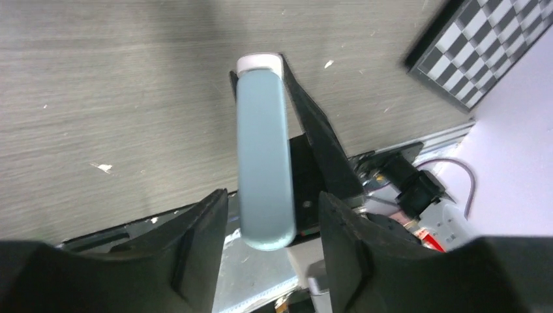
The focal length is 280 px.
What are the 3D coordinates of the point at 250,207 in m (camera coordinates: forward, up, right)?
(0.129, -0.022, -0.012)

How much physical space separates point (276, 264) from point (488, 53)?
2.008ft

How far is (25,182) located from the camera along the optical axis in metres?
0.26

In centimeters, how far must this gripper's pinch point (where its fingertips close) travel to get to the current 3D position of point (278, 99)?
5.1

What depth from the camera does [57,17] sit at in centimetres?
19.6

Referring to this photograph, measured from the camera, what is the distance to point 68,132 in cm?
25.1

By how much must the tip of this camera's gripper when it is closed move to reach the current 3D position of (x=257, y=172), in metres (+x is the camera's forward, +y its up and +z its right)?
(-0.014, 0.011, -0.007)

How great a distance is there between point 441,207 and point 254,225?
471 millimetres

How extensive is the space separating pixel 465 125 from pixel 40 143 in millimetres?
830

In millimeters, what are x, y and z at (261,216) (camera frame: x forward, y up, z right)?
(127, -26, -7)

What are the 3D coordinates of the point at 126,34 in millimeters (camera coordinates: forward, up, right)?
(223, 99, -120)

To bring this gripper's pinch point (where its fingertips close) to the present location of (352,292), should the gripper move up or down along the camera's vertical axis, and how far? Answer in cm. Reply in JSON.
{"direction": "down", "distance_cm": 2.3}

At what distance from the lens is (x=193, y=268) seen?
0.09 meters

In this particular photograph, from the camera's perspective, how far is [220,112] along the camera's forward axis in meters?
0.32

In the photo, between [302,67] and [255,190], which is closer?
[255,190]

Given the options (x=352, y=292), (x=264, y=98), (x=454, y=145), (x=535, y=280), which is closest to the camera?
(x=535, y=280)

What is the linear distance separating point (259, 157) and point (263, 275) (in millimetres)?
629

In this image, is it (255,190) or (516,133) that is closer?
(255,190)

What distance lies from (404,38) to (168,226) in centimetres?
40.8

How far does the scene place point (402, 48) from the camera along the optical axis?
39.6 centimetres

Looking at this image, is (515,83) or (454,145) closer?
(515,83)

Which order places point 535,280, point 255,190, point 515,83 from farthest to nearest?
point 515,83
point 255,190
point 535,280

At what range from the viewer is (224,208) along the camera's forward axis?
0.15 m

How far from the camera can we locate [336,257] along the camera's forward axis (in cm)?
10.6

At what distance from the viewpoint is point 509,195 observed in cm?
69.5

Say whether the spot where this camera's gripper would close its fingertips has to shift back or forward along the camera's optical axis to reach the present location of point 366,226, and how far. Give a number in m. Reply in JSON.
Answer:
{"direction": "back", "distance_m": 0.058}

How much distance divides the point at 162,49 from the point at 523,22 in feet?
1.90
